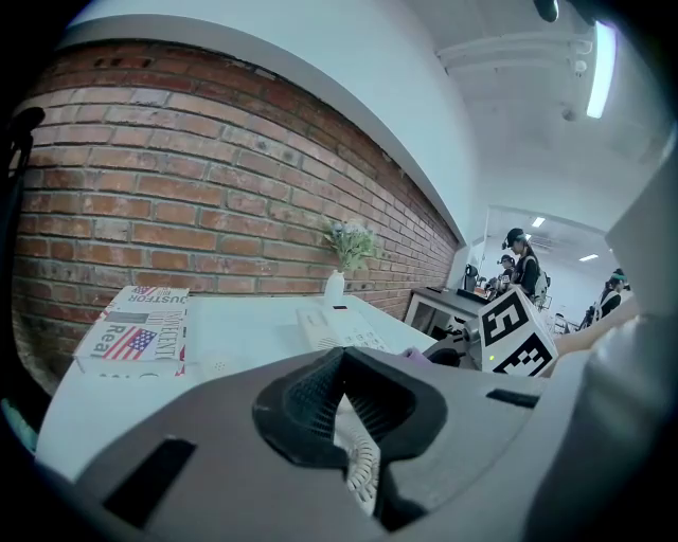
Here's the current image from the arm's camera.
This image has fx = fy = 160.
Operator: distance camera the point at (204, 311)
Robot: About 31.0 cm.
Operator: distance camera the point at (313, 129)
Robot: About 43.2 cm.
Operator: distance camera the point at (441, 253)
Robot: About 158.1 cm.
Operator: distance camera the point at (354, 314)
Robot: About 36.8 cm.
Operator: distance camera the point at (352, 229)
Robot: About 50.6 cm.
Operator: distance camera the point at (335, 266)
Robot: About 65.3 cm.
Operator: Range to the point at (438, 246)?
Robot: About 145.8 cm.
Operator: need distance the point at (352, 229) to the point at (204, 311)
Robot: About 47.3 cm.
